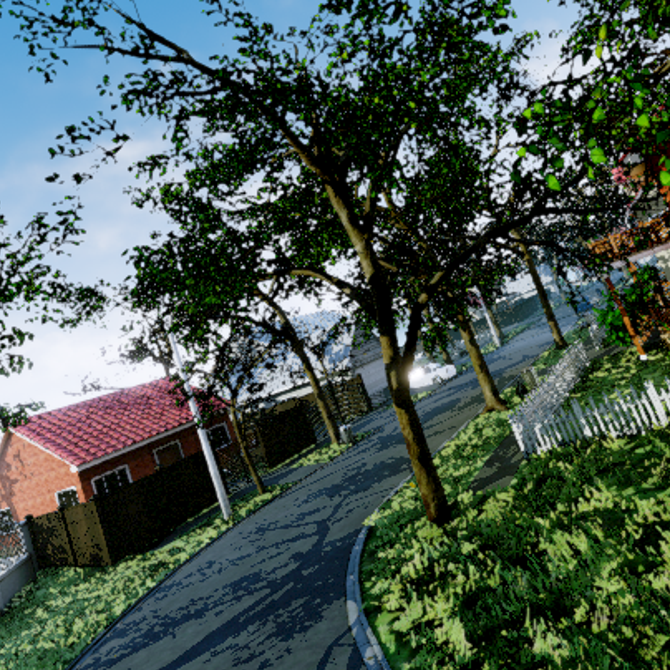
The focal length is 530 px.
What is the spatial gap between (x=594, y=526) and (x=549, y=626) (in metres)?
2.56

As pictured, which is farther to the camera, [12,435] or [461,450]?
[12,435]

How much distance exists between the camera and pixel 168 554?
1989cm

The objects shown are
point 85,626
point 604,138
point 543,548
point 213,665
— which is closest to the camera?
point 543,548

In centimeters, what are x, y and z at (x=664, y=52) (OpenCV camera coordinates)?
(336, -289, 502)

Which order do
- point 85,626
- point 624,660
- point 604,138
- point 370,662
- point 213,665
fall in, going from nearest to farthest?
point 624,660
point 370,662
point 213,665
point 604,138
point 85,626

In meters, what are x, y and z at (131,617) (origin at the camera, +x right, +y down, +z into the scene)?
(-5.31, 7.24, 15.11)

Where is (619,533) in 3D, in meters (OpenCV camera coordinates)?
(4.63, 3.14, 9.05)

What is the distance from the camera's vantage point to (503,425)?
62.9 ft

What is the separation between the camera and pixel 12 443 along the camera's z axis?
97.6ft

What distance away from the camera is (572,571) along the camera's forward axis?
27.4 ft

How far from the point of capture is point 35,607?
19569 millimetres

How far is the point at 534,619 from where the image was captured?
7.43m

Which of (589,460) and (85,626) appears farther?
(85,626)

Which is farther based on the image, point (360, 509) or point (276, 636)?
point (360, 509)

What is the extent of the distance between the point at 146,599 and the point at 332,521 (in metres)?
5.60

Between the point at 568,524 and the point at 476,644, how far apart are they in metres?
3.16

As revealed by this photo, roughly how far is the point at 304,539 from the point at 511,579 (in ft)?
27.4

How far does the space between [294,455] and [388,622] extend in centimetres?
2081

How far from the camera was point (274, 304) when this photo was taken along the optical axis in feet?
90.6

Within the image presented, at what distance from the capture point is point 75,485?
88.0ft

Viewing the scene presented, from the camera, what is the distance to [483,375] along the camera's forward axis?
22420mm

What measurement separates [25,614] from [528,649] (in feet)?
59.7
